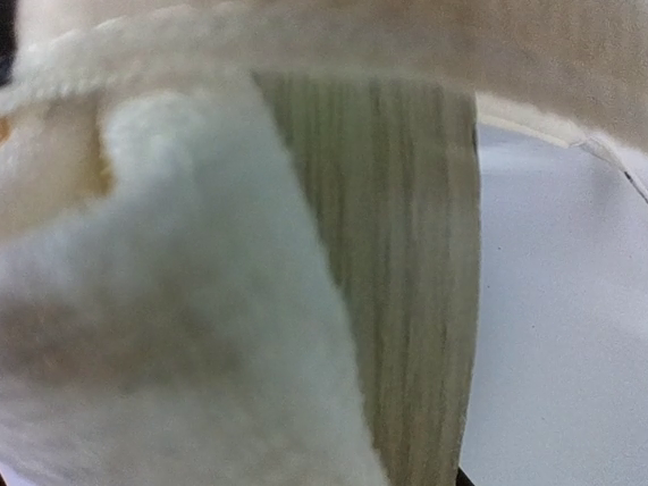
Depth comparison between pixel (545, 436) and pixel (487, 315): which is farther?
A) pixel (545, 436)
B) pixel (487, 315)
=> B)
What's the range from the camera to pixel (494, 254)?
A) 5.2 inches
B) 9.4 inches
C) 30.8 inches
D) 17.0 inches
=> B)
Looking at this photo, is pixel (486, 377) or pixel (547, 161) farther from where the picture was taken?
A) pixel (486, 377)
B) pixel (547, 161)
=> A)
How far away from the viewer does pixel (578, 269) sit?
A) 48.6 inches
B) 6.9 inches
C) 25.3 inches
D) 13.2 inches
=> B)
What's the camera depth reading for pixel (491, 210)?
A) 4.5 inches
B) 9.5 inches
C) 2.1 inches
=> B)
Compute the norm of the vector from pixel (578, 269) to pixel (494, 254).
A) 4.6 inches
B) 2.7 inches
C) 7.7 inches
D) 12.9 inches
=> B)
